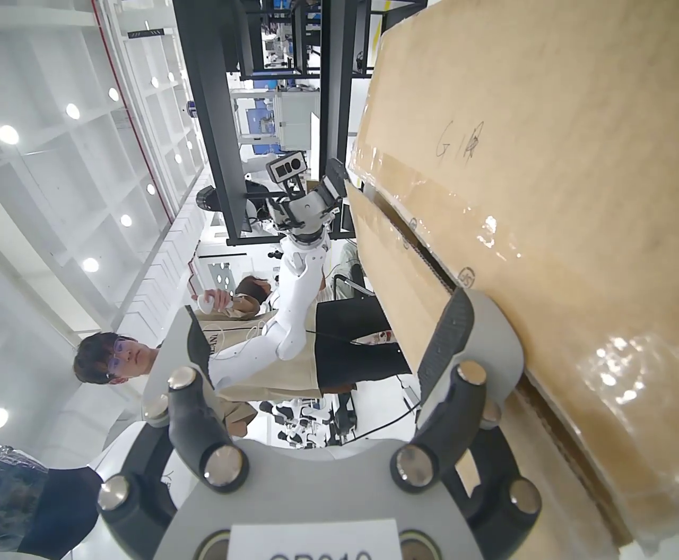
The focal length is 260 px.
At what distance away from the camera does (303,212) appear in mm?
403

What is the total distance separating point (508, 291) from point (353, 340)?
814 millimetres

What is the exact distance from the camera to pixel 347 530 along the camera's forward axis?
0.164 ft

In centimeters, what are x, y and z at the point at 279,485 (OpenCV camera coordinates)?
(-1.3, 4.7, 5.6)

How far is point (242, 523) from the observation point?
0.166 feet

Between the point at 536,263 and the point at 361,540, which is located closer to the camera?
the point at 361,540

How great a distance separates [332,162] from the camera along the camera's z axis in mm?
395

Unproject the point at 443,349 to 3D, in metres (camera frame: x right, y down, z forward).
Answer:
(0.036, 0.026, 0.086)

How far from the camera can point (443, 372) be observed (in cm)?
7.8

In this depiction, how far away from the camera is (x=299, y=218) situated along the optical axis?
0.403 meters

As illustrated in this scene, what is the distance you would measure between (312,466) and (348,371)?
821mm

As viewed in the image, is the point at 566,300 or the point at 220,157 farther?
the point at 220,157

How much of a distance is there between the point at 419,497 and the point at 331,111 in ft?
2.843

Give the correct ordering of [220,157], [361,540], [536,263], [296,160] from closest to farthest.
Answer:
1. [361,540]
2. [536,263]
3. [296,160]
4. [220,157]

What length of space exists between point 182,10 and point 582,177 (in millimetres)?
708

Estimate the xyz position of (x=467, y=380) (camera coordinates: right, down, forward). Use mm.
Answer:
(36, 29, 69)

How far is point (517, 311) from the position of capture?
8.3 cm

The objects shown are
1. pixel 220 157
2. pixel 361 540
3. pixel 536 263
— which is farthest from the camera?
pixel 220 157

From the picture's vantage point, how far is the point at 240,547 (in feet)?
0.159

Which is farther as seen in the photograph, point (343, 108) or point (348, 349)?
point (348, 349)

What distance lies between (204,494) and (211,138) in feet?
2.279

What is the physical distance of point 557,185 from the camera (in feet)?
0.219
